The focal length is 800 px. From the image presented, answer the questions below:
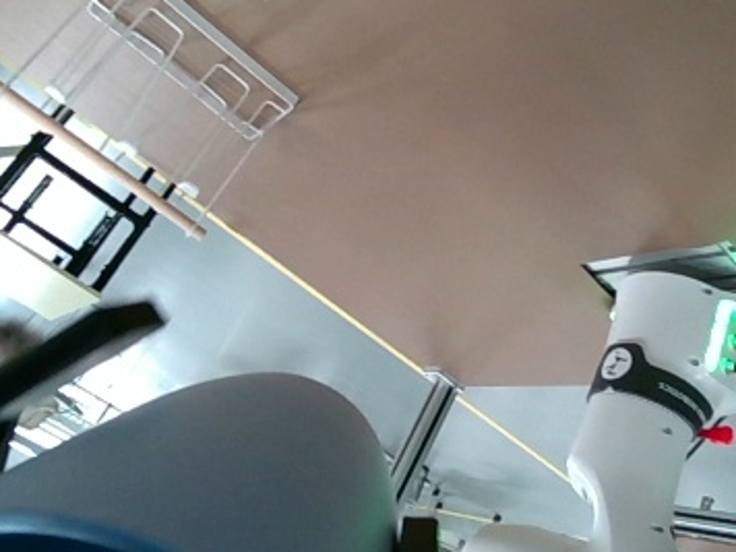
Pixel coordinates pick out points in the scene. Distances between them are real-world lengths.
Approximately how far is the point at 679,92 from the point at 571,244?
0.286 meters

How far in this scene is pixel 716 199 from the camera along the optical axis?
690mm

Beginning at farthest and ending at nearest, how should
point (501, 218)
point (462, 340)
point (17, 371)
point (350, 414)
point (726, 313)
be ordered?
point (462, 340)
point (501, 218)
point (726, 313)
point (17, 371)
point (350, 414)

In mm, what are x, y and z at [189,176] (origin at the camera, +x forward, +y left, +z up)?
(1173, 252, 142)

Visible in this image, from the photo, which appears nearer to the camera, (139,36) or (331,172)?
(139,36)

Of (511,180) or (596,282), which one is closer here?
(511,180)

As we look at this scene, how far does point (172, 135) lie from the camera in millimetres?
1105

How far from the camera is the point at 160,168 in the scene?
3.991 ft

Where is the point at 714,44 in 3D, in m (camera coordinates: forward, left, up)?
(0.554, -0.250, 0.168)

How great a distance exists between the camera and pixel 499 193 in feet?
2.817

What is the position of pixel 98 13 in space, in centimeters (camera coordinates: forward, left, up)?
(92.2, 29.8, 29.3)

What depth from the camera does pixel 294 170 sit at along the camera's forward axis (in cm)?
104.5

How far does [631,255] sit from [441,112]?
0.256 m

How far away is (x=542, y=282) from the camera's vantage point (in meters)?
0.980

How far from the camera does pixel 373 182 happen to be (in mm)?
976

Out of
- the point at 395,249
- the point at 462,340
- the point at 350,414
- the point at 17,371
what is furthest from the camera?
the point at 462,340

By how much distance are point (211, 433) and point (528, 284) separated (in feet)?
2.953

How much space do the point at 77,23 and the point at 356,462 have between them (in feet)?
3.120

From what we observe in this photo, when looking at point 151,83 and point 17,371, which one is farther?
point 151,83

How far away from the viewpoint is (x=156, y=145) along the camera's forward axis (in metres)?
1.154

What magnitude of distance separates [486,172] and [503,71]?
0.525 ft

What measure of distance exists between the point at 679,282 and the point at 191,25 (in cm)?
57.9

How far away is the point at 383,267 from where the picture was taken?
1174 millimetres
